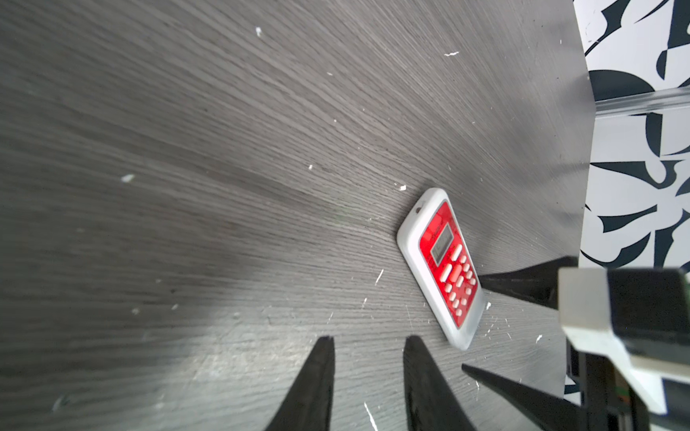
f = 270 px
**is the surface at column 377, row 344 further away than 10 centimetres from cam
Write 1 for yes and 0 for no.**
1

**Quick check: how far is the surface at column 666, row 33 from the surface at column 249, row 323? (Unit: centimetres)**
86.0 centimetres.

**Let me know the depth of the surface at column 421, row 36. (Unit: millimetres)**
178 millimetres.

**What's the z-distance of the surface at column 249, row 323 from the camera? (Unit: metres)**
0.122 metres.

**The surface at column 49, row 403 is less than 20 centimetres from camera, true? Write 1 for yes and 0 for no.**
1

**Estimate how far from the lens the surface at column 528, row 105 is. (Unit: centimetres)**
32.2 centimetres.

